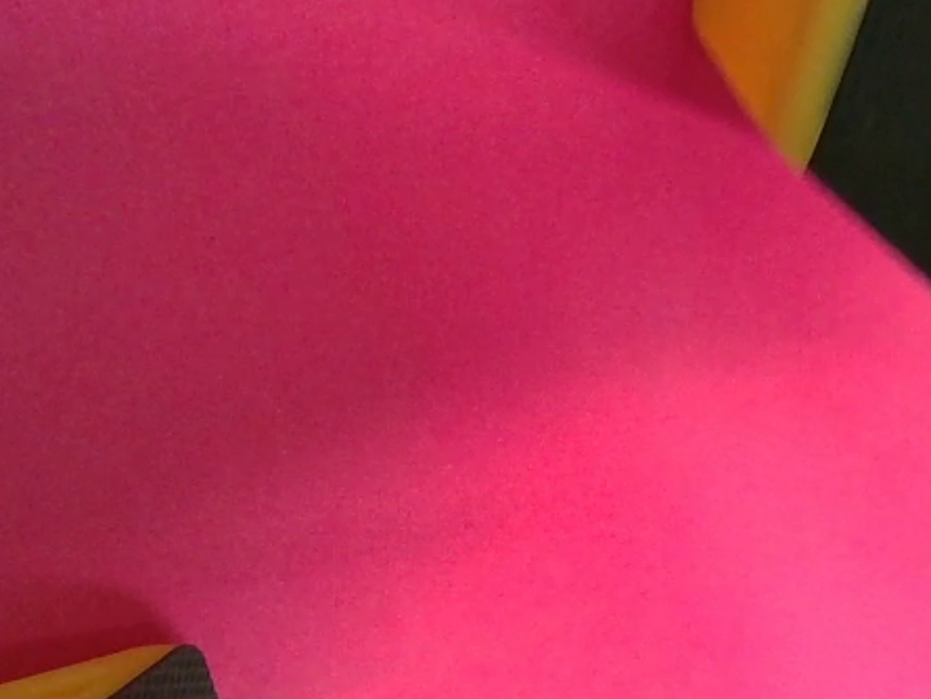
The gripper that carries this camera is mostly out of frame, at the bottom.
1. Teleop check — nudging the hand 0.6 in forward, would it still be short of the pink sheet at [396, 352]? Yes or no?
Yes.
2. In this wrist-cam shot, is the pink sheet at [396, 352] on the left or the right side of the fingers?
left
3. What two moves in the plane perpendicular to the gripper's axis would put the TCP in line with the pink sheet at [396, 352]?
Left by 1.1 in and up by 1.1 in.
